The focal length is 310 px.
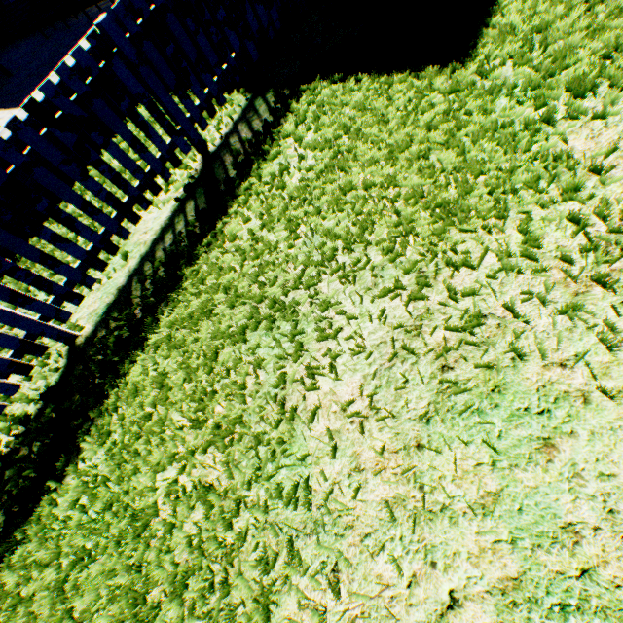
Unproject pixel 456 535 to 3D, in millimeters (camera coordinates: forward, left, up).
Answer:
(1498, -695, -1079)

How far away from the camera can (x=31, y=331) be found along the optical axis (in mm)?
2963

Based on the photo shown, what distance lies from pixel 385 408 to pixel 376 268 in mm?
998

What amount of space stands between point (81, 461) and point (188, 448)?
1.11 meters

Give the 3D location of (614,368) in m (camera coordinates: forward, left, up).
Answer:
(1.53, -1.49, -0.28)

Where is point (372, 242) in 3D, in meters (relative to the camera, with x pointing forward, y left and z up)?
(2.38, -0.46, 0.52)

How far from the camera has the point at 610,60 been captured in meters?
2.20

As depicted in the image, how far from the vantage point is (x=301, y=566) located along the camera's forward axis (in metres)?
1.66

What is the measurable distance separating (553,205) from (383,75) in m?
2.16

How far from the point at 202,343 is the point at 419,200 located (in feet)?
6.66

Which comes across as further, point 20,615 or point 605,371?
point 20,615

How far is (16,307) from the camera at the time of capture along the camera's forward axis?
4055 mm

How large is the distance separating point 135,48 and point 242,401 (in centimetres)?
348

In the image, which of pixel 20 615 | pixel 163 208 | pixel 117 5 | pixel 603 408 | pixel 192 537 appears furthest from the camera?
pixel 163 208

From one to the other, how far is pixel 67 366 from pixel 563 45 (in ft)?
16.9

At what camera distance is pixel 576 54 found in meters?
2.31

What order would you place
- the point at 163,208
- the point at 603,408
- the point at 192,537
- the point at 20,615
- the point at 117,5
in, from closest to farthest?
the point at 603,408
the point at 192,537
the point at 20,615
the point at 117,5
the point at 163,208

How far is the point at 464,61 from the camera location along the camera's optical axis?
2711 millimetres

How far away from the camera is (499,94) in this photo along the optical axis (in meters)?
2.49

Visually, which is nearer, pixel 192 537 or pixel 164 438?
pixel 192 537

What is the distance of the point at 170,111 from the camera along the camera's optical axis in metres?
3.39

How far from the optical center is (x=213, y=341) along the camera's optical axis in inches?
97.4

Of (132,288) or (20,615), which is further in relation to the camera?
(132,288)
